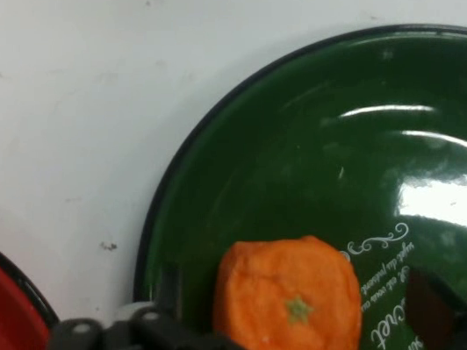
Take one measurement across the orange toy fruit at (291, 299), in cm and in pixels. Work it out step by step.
Physical span ≈ 5.5 cm
Endpoints: (214, 302), (360, 298)
Apparent span = sqrt((360 - 214)^2 + (302 - 298)^2) = 146 px
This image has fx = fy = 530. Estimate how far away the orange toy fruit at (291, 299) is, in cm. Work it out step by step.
Distance = focal length * physical span / apparent span = 530 * 5.5 / 146 = 20.0 cm
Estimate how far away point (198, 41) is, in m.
0.27
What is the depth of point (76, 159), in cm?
25.7
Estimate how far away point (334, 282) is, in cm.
19.6
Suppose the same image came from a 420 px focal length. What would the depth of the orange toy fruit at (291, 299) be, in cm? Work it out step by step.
Distance = focal length * physical span / apparent span = 420 * 5.5 / 146 = 15.8 cm
